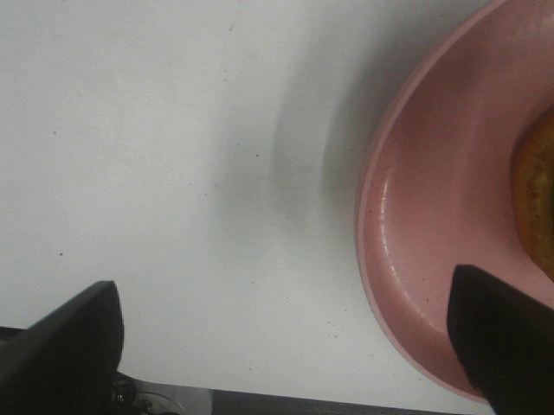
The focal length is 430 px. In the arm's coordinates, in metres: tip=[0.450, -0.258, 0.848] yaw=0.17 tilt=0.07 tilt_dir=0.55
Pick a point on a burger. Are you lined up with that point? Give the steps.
Burger: at (538, 198)
Where the gripper would land: (261, 192)
Offset right in the image ~ 0.119 m
Offset up in the image ~ 0.006 m
Image right, in the arm's axes = (cos(yaw), sin(yaw)) = (cos(0.17), sin(0.17)) = (0.986, 0.169)
Image up, in the arm's axes = (-sin(yaw), cos(yaw)) = (-0.169, 0.986)
Move = offset right * image right + offset up * image up = 0.119 * (0.986, 0.169) + 0.006 * (-0.169, 0.986) = (0.116, 0.026) m
Target = tip + move = (0.450, -0.258) + (0.116, 0.026) = (0.566, -0.232) m
Length of the move = sqrt(0.116**2 + 0.026**2) = 0.119 m
Lined up (within 0.02 m)? 0.119 >= 0.02, so no
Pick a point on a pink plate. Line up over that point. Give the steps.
Pink plate: at (408, 250)
Where the gripper would land: (261, 192)
Offset right in the image ~ 0.073 m
Offset up in the image ~ -0.028 m
Image right, in the arm's axes = (cos(yaw), sin(yaw)) = (cos(0.17), sin(0.17)) = (0.986, 0.169)
Image up, in the arm's axes = (-sin(yaw), cos(yaw)) = (-0.169, 0.986)
Move = offset right * image right + offset up * image up = 0.073 * (0.986, 0.169) + (-0.028) * (-0.169, 0.986) = (0.077, -0.015) m
Target = tip + move = (0.450, -0.258) + (0.077, -0.015) = (0.527, -0.273) m
Length of the move = sqrt(0.077**2 + (-0.015)**2) = 0.078 m
Lined up before moving (within 0.02 m)? 0.078 >= 0.02, so no
